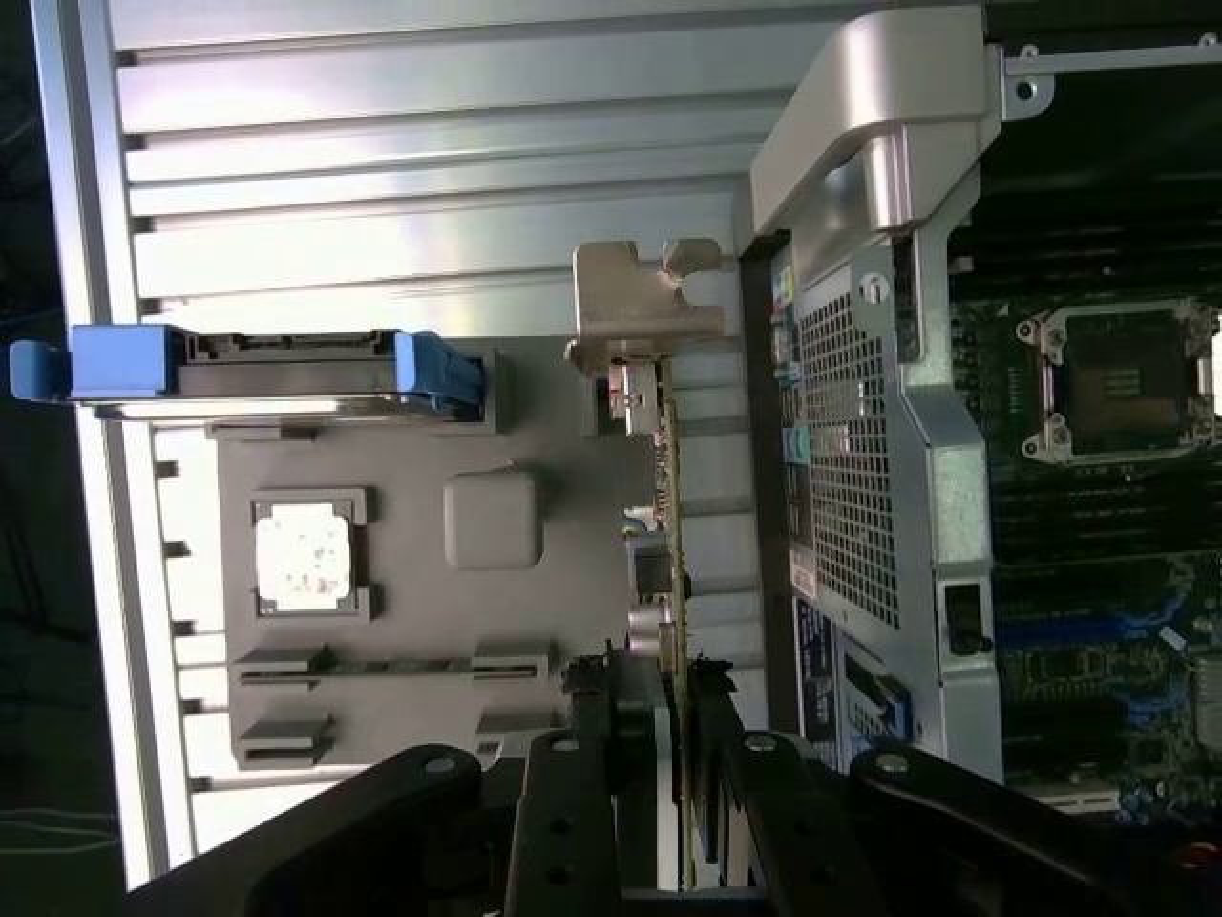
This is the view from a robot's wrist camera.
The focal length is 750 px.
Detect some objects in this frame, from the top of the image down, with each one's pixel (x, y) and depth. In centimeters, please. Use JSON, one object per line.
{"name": "cpu processor", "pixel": [1121, 383], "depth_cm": 35.5}
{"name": "cpu processor", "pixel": [308, 566], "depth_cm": 35.1}

